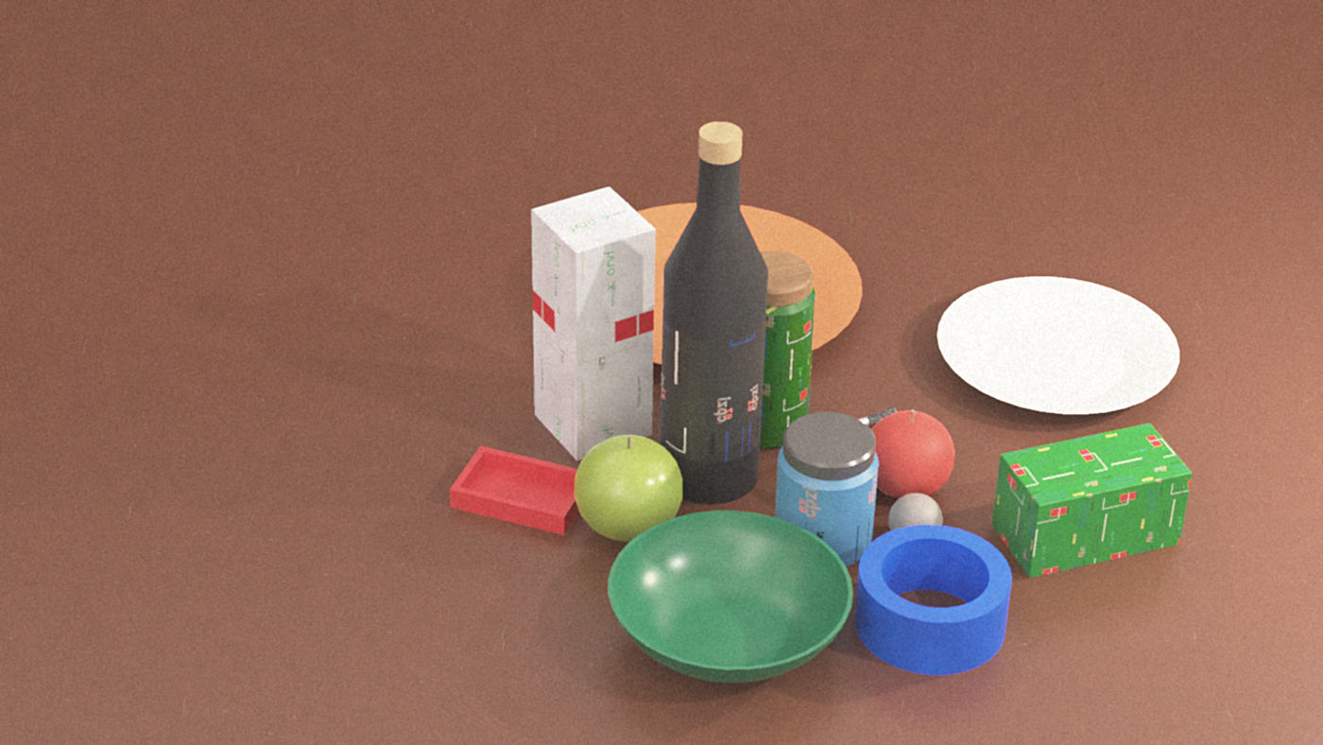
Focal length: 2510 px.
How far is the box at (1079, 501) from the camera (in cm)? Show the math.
Actual size ~ 14.8 cm
Opposite edges: (992, 520), (1191, 478)
Apparent size = sqrt((1191 - 992)**2 + (520 - 478)**2) = 203 px
Depth = focal length * actual size / apparent size = 2510 * 14.8 / 203 = 183.0 cm
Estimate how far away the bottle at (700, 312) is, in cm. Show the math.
Actual size ~ 7.5 cm
Opposite edges: (662, 311), (766, 315)
Apparent size = sqrt((766 - 662)**2 + (315 - 311)**2) = 104 px
Depth = focal length * actual size / apparent size = 2510 * 7.5 / 104 = 181.0 cm
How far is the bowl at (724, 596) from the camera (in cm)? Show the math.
Actual size ~ 17.0 cm
Opposite edges: (609, 596), (851, 596)
Apparent size = 851 - 609 = 242 px
Depth = focal length * actual size / apparent size = 2510 * 17.0 / 242 = 176.3 cm
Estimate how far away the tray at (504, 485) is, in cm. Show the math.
Actual size ~ 9.4 cm
Opposite edges: (460, 475), (576, 503)
Apparent size = sqrt((576 - 460)**2 + (503 - 475)**2) = 119 px
Depth = focal length * actual size / apparent size = 2510 * 9.4 / 119 = 198.3 cm
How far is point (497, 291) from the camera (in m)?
2.125
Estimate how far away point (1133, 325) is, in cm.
207.5
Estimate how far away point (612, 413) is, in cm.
192.8
